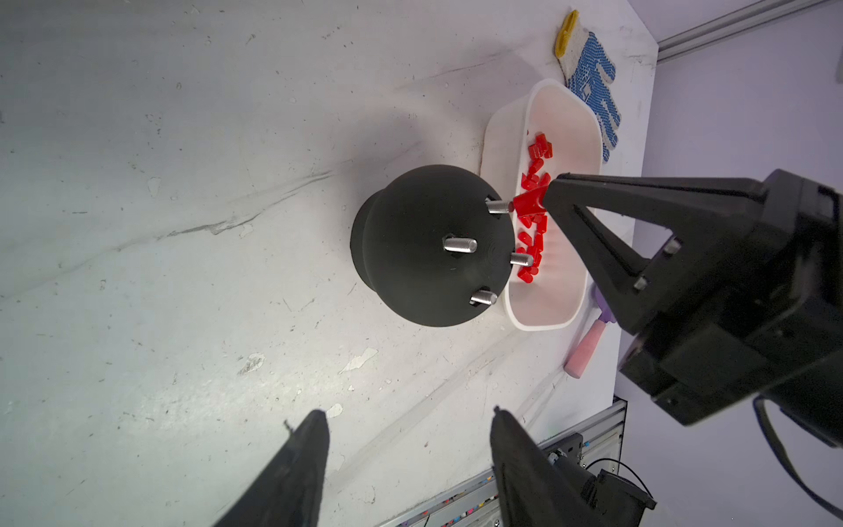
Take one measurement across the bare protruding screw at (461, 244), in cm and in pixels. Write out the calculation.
True span ≈ 2.0 cm
Endpoints: (443, 243), (477, 246)
Apparent span = sqrt((477 - 443)^2 + (246 - 243)^2) = 34 px
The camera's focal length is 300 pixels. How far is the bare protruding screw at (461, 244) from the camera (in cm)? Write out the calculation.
Distance = focal length * true span / apparent span = 300 * 2.0 / 34 = 17.6 cm
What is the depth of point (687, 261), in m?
0.117
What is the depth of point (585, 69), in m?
0.444
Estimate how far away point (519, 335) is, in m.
0.416
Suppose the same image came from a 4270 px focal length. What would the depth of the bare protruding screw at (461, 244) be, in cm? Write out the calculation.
Distance = focal length * true span / apparent span = 4270 * 2.0 / 34 = 251.2 cm
